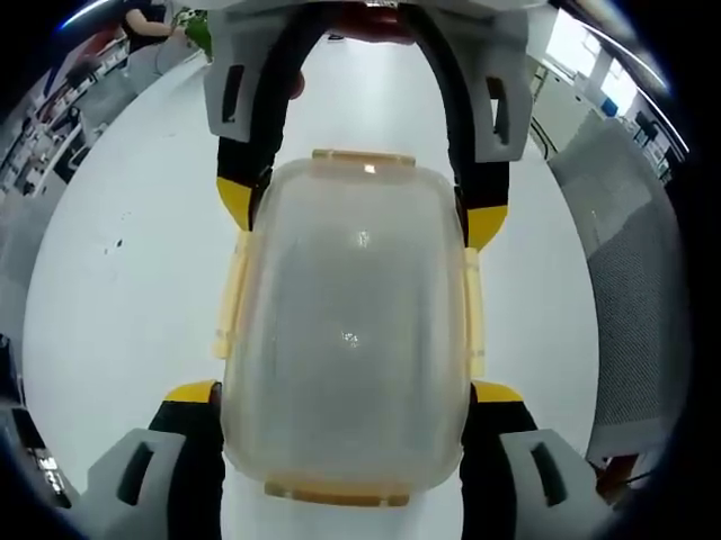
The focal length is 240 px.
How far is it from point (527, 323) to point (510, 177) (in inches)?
6.81

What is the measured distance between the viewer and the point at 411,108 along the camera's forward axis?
0.862ft

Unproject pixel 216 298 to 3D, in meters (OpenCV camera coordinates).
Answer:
(-0.108, 0.020, 0.166)

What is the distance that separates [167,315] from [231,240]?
0.297ft

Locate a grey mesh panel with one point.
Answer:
(631, 293)

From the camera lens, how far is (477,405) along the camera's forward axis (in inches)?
3.07

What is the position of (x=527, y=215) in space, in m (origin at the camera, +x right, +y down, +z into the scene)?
(0.188, -0.062, 0.202)

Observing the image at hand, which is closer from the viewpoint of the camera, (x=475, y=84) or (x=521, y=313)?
(x=475, y=84)

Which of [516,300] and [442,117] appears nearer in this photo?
[516,300]

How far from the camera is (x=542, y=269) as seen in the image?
0.179m

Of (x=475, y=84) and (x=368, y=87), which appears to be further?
(x=368, y=87)

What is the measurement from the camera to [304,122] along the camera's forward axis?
0.245 m

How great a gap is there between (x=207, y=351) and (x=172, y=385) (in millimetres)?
51

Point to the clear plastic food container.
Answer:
[348,326]

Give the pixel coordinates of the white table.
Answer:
(125, 293)

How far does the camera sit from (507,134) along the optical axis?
63 millimetres

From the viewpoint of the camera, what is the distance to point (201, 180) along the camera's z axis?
21.2 centimetres

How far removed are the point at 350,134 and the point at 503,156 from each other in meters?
0.205

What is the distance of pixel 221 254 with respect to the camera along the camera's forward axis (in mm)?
179

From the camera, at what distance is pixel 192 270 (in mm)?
174
